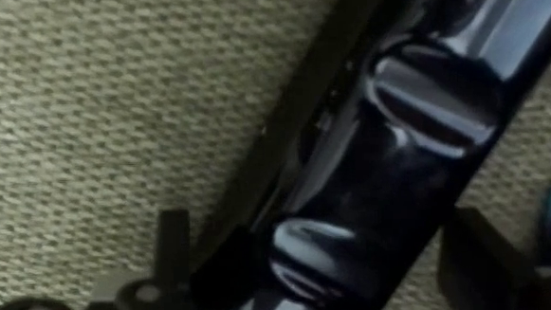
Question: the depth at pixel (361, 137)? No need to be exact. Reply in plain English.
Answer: Looks like 15 cm.

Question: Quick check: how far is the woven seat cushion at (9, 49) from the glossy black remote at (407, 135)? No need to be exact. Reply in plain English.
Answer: Around 9 cm.

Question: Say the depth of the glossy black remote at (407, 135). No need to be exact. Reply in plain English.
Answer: Maybe 15 cm.

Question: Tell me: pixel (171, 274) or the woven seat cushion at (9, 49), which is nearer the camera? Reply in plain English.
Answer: Pretty sure it's pixel (171, 274).

